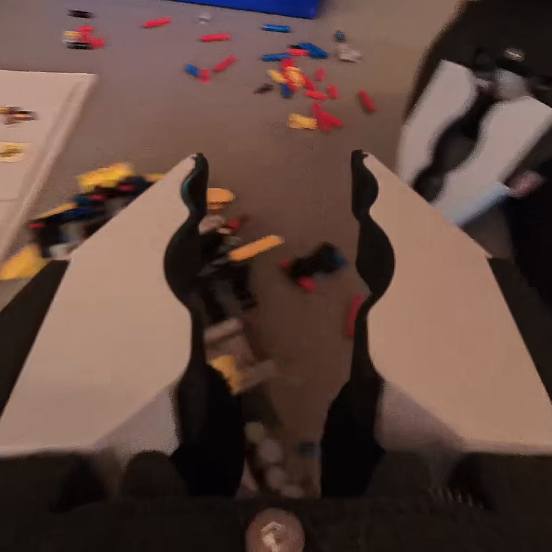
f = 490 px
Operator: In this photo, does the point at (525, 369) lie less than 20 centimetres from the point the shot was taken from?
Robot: yep
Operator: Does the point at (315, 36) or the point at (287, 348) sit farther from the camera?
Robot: the point at (315, 36)
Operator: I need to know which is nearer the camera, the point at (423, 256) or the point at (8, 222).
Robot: the point at (423, 256)
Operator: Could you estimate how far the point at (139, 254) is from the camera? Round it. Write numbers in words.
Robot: nine centimetres
